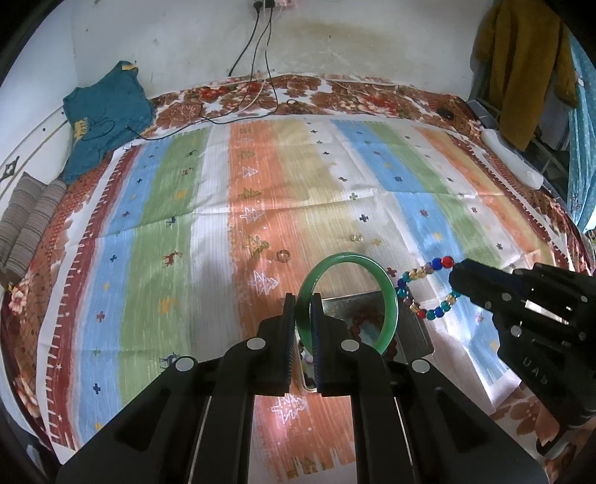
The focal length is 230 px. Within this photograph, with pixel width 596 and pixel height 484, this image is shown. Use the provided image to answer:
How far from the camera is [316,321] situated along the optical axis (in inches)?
3.70

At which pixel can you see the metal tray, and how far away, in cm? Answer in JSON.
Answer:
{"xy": [417, 327], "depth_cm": 21.5}

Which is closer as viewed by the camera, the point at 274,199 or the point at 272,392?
the point at 272,392

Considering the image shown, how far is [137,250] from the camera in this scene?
12.65 inches

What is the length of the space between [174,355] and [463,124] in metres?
1.324

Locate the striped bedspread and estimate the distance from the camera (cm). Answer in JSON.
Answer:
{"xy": [208, 208], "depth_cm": 38.5}

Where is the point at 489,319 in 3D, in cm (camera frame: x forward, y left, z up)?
(27.7, -31.8, -12.5)

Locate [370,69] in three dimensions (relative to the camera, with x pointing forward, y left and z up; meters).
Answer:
(0.818, -0.324, 0.839)

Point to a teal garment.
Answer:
(107, 111)

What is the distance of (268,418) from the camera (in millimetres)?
193

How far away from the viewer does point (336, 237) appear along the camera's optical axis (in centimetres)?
36.9

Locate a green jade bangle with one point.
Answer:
(389, 298)

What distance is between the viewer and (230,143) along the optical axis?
528 millimetres

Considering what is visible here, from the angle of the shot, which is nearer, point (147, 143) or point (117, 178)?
point (117, 178)

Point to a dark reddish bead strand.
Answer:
(361,320)

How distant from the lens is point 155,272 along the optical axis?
0.300 metres

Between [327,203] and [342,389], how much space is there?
0.370m

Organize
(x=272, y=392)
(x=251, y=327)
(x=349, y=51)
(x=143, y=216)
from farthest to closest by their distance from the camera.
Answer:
(x=349, y=51)
(x=143, y=216)
(x=251, y=327)
(x=272, y=392)

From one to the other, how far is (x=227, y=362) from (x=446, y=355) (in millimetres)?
297

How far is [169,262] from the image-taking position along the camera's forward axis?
31.3 centimetres

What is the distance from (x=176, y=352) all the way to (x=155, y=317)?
0.207 feet

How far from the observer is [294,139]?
21.98 inches
